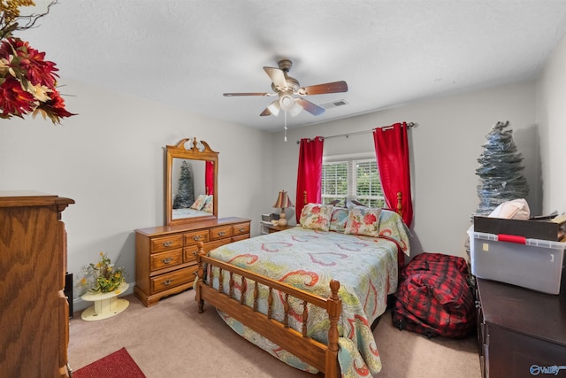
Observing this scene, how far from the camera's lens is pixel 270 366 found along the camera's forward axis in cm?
179

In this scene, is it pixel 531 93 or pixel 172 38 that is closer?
pixel 172 38

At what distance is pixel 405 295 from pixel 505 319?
4.10ft

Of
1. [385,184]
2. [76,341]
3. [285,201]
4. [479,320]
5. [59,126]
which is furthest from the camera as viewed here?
[285,201]

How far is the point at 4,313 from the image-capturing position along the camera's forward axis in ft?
1.89

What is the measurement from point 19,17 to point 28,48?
11cm

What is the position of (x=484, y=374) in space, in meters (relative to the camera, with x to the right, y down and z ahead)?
(1.23, 1.13, 1.41)

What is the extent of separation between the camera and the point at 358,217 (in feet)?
10.3

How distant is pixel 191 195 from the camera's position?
140 inches

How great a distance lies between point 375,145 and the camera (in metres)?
3.45

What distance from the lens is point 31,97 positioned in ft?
2.10

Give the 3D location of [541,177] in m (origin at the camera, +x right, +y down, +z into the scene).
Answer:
(2.60, -0.12, 2.32)

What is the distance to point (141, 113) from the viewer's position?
3.03 m

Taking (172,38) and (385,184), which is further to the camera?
(385,184)

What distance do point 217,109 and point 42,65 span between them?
2897mm

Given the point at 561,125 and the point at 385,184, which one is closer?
the point at 561,125

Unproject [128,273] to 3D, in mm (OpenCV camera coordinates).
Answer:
(-1978, 1077, 2963)

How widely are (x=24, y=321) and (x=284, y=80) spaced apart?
1.98m

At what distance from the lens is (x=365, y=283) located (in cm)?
183

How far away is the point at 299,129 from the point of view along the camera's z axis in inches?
175

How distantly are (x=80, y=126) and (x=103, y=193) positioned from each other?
0.78 metres

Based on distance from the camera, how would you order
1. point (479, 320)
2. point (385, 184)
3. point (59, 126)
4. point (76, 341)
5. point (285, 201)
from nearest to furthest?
point (479, 320) → point (76, 341) → point (59, 126) → point (385, 184) → point (285, 201)

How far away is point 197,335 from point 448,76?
141 inches
